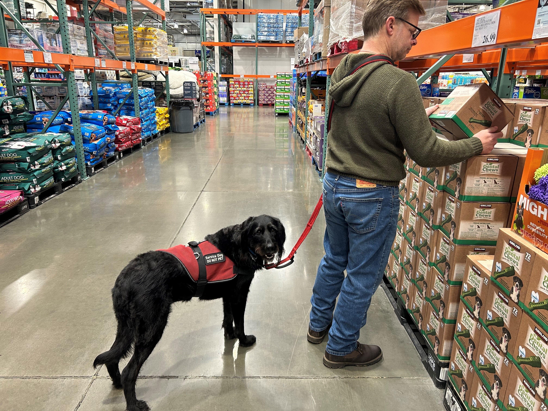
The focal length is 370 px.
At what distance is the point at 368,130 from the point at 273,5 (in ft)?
70.9

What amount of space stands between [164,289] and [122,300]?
0.65 ft

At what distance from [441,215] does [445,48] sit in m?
0.93

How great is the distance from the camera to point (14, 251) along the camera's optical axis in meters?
3.57

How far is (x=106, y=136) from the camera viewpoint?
678 cm

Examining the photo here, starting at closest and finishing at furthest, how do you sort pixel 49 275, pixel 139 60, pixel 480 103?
pixel 480 103 < pixel 49 275 < pixel 139 60

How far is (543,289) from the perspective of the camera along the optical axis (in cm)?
125

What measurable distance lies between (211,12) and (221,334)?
19.2 meters

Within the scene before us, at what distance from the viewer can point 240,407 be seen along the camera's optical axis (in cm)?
191

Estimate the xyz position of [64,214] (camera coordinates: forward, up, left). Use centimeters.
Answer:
(455, -11, 256)

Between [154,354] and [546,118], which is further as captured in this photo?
[154,354]

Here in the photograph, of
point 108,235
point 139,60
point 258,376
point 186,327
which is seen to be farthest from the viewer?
point 139,60

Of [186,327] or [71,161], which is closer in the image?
[186,327]

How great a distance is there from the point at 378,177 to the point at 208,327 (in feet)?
5.24

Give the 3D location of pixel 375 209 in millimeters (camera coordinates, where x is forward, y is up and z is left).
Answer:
(1755, -20, -476)

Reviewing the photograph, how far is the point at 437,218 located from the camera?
205cm

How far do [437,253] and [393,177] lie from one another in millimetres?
625

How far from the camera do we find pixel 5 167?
4.54 metres

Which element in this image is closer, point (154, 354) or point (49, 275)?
point (154, 354)

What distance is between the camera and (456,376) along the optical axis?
183 cm

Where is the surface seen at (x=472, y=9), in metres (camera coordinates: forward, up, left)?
(5.09, 2.68, -2.70)

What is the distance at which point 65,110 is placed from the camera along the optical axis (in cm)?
609

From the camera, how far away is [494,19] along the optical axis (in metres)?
1.64
